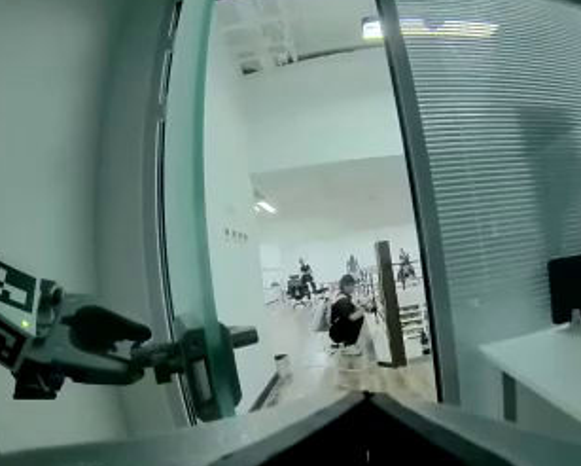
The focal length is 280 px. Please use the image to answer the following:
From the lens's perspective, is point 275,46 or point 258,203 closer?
point 275,46

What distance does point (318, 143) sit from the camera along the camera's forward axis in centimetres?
277.2

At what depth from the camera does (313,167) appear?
2.810m

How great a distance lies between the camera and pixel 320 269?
10.507 ft

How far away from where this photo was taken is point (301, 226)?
3.303 m

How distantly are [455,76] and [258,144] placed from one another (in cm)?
227.7

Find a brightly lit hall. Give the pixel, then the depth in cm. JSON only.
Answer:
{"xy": [315, 180], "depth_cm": 316.6}

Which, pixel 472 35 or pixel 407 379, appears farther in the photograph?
pixel 407 379

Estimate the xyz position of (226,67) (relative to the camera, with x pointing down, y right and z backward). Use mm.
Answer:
(-1504, -646, -2521)

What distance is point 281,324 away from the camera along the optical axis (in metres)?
3.325

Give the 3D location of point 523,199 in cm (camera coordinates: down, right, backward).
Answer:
(-12.8, 78.5, -76.5)

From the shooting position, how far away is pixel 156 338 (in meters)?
0.949

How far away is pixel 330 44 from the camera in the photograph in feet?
8.858

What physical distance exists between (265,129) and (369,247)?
1.675 metres

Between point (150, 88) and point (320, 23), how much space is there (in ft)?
6.886

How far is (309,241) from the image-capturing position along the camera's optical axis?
3.269 m

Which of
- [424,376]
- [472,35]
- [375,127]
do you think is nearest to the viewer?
[472,35]

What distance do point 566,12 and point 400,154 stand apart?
1.836 meters
